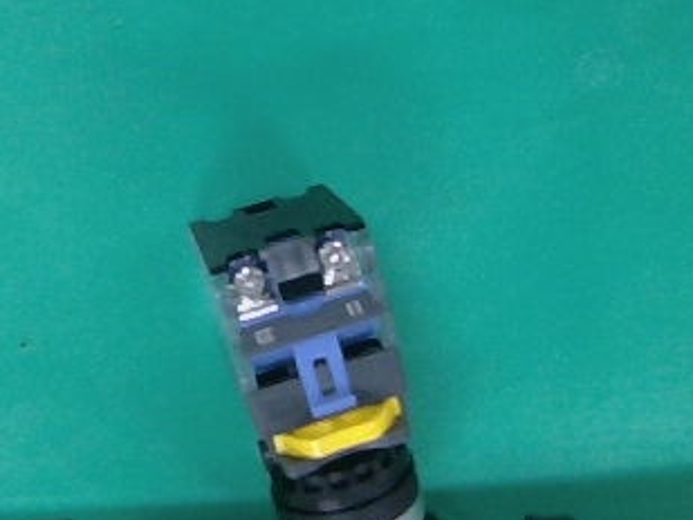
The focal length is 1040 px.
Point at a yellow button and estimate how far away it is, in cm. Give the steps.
Pixel: (357, 426)
Opposite edges: (280, 453), (399, 413)
Size in pixels = √((399 - 280)² + (453 - 413)²) = 126 px
True size ≈ 2.4 cm
Depth = focal length × true size / size in pixels = 1040 × 2.4 / 126 = 19.8 cm
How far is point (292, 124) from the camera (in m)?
0.214
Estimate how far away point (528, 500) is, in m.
0.240
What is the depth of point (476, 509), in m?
0.238
